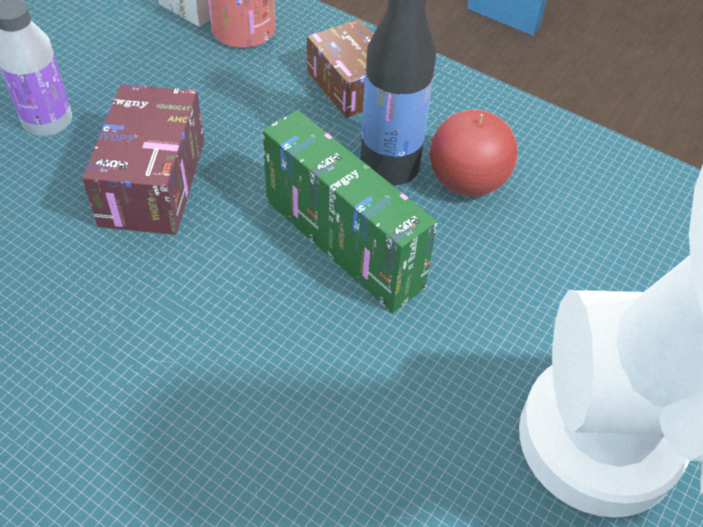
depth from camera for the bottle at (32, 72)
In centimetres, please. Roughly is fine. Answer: 77 cm
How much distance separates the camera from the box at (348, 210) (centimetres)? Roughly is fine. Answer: 67 cm
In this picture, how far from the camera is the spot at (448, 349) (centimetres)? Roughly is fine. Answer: 70 cm
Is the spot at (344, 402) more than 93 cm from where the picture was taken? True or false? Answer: false
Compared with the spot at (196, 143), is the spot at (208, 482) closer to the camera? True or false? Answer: true
